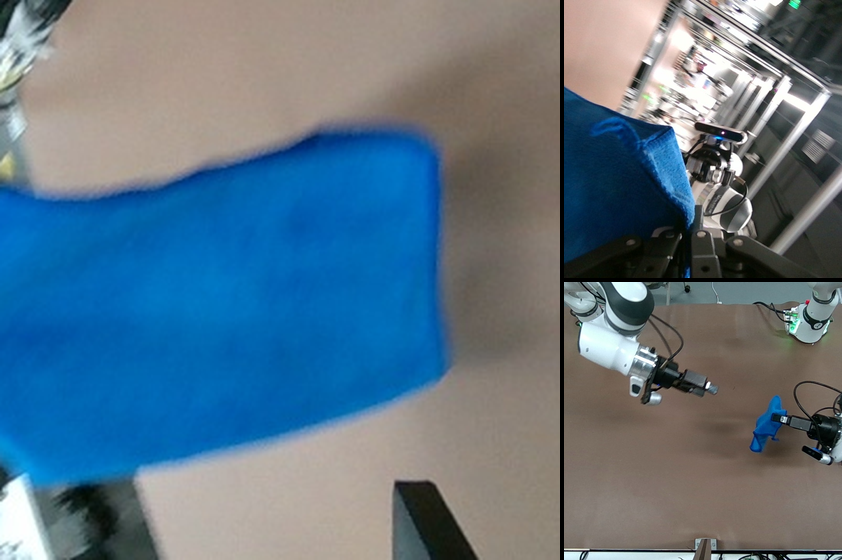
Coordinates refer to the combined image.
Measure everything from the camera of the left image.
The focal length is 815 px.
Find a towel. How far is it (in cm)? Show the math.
Pixel: (202, 315)
Edges: (154, 186), (201, 455)
Size in pixels = sqrt((201 - 154)^2 + (455 - 186)^2) = 273 px
Physical size: about 11.4 cm
Depth = focal length * physical size / size in pixels = 815 * 11.4 / 273 = 34.0 cm
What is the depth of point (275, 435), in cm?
33.7
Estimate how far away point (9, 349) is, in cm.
30.7
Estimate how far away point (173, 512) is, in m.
1.239
